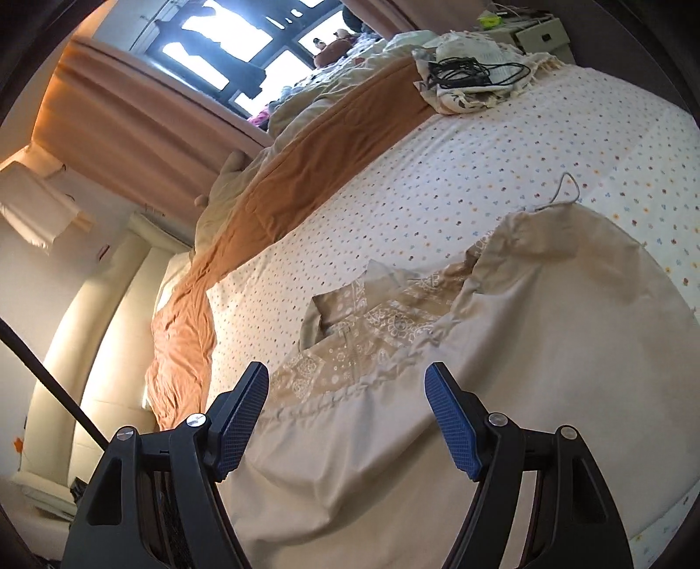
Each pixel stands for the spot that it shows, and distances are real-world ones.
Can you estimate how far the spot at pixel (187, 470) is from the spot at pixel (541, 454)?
93 mm.
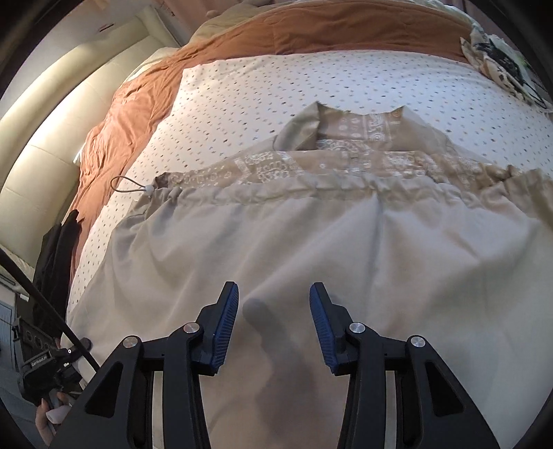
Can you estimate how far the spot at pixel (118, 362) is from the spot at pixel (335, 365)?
81 mm.
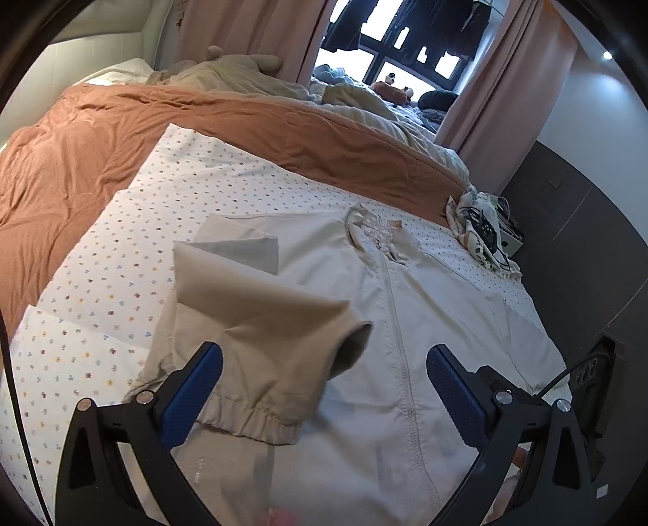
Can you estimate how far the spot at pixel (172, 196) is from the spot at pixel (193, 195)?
41 mm.
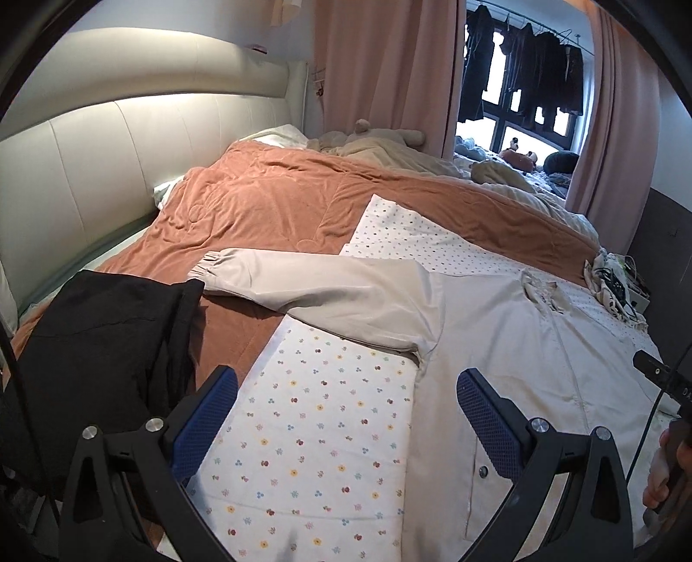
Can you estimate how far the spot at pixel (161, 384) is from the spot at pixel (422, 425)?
264 mm.
